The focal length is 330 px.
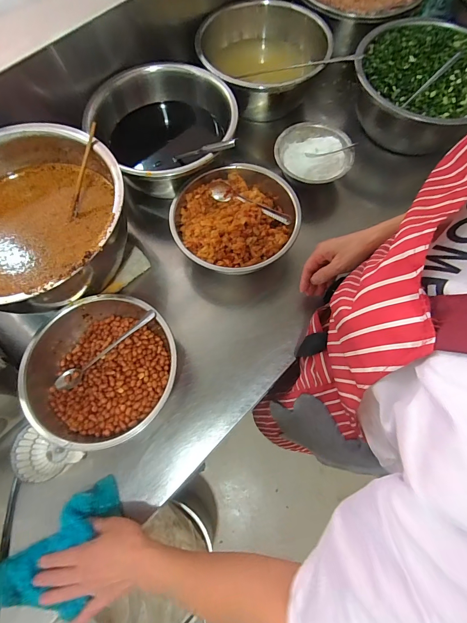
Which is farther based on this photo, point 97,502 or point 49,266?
point 49,266

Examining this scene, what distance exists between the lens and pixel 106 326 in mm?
526

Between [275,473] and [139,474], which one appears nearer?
[139,474]

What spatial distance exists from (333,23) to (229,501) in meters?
1.40

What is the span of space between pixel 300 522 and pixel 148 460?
90.7 cm

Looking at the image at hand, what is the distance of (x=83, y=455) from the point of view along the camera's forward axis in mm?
424

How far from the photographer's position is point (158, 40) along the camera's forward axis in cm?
66.9

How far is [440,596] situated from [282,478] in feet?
3.88

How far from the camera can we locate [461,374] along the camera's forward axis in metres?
0.16

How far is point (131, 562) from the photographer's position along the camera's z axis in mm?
372

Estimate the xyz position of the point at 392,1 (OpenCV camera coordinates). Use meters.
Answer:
(0.364, -0.712, 0.749)

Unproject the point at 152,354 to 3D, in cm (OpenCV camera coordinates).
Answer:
(-12.3, 6.6, 49.9)

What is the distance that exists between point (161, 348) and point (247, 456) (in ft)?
3.02

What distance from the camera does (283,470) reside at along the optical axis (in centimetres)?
123.4

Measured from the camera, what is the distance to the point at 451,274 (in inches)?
7.60

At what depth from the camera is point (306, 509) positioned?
1.16m

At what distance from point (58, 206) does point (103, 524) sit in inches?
18.89

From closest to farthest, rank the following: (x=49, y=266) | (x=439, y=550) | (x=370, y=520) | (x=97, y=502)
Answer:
(x=439, y=550) → (x=370, y=520) → (x=97, y=502) → (x=49, y=266)

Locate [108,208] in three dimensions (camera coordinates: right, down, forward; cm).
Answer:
(-20.7, -17.0, 53.8)

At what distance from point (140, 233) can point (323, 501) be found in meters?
1.11

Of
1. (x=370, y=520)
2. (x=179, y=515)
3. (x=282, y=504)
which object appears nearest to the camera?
(x=370, y=520)

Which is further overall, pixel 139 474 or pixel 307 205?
pixel 307 205

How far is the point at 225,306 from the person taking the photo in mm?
566
